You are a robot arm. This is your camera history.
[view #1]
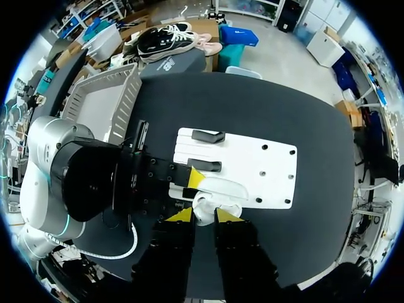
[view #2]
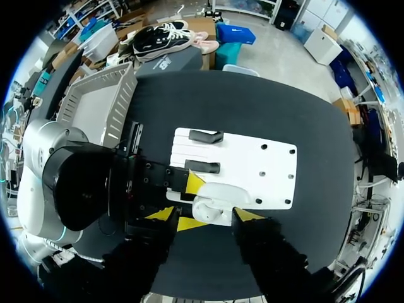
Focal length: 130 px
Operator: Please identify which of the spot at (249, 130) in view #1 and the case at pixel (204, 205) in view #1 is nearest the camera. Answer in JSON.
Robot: {"estimate": "case at pixel (204, 205) in view #1"}
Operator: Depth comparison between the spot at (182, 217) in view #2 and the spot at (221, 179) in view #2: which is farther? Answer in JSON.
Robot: {"estimate": "spot at (221, 179) in view #2"}
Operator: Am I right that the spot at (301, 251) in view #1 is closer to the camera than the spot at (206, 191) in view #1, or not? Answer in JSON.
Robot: {"estimate": false}
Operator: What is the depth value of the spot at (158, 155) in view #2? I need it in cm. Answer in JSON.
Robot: {"estimate_cm": 29.1}
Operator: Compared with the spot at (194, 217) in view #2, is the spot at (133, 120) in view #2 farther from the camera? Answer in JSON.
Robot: {"estimate": true}
